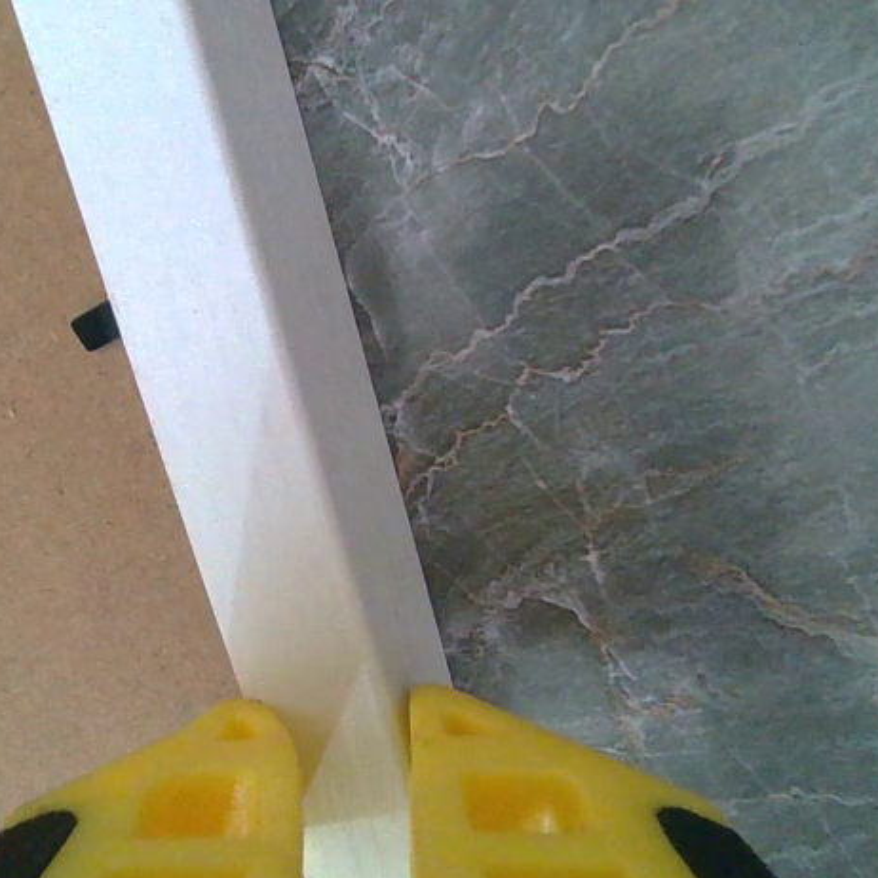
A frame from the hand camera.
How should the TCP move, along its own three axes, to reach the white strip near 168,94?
left: 20 millimeters; up: 72 millimeters; forward: 12 millimeters

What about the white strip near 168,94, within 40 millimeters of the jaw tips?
no

